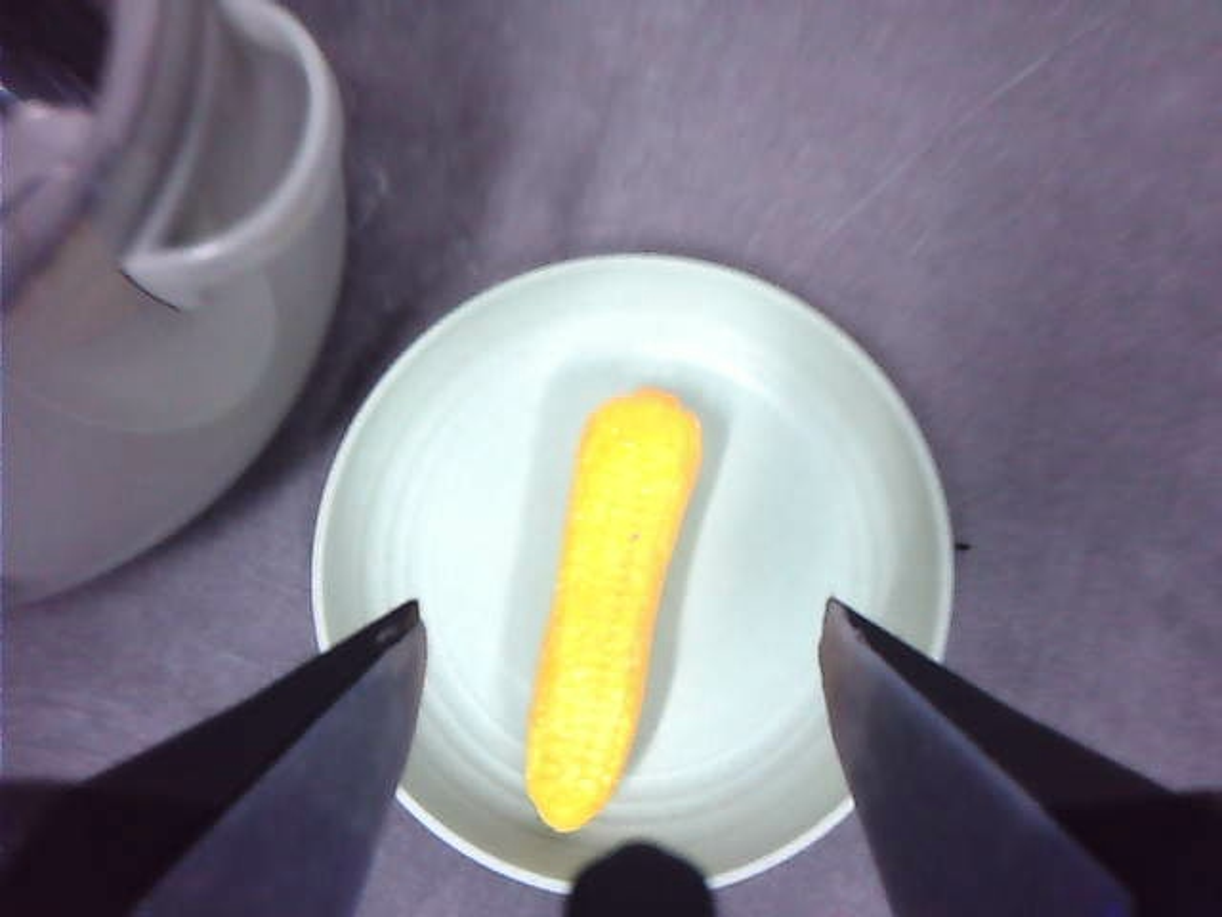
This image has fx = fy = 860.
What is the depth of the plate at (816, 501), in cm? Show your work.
Real size ≈ 20.2 cm
Opposite edges: (460, 849), (792, 297)
Size in the image = √((792 - 460)² + (849 - 297)²) = 644 px
Depth = focal length × real size / size in the image = 860 × 20.2 / 644 = 27.0 cm
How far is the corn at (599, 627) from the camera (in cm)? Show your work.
Real size ≈ 13.4 cm
Opposite edges: (554, 827), (654, 390)
Size in the image = √((654 - 554)² + (827 - 390)²) = 448 px
Depth = focal length × real size / size in the image = 860 × 13.4 / 448 = 25.7 cm
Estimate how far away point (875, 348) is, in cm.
31.2
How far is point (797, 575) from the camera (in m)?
0.290
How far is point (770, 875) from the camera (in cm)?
27.6
